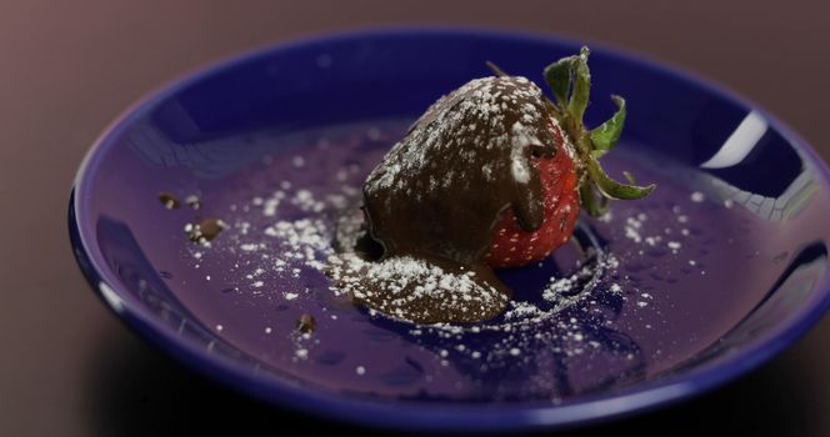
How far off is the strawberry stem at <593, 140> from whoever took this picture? 12.7 inches
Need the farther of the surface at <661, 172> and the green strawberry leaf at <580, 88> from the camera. the surface at <661, 172>
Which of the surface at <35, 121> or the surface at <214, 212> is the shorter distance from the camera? the surface at <214, 212>
